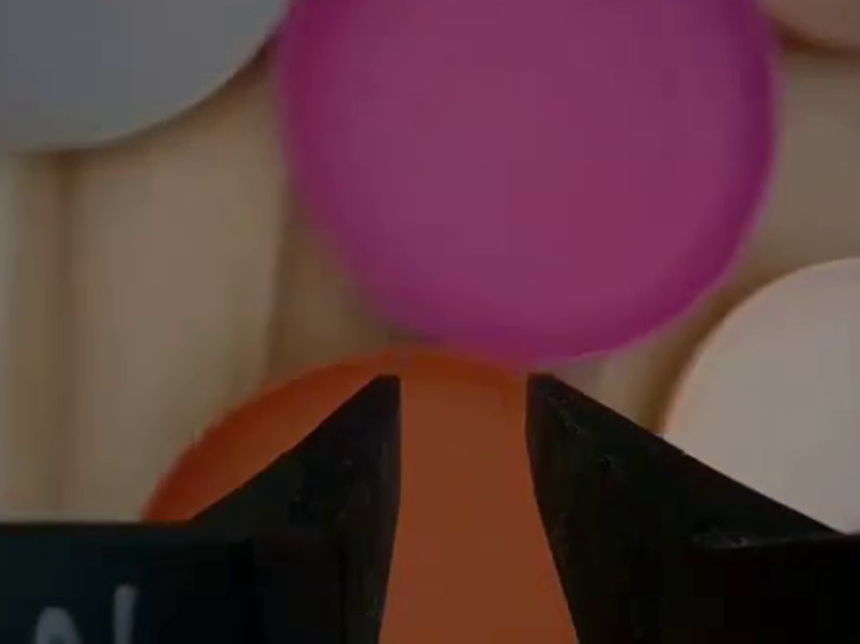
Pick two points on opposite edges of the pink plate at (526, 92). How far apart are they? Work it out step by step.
Actual size ~ 20.3 cm
Opposite edges: (288, 152), (771, 152)
Apparent size = 771 - 288 = 483 px
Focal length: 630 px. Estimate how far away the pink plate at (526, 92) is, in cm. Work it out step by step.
Depth = focal length * actual size / apparent size = 630 * 20.3 / 483 = 26.5 cm
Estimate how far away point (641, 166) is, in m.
0.272
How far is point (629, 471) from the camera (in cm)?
7.1
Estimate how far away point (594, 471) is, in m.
0.077
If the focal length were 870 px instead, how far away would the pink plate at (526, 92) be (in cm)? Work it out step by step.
Depth = focal length * actual size / apparent size = 870 * 20.3 / 483 = 36.6 cm
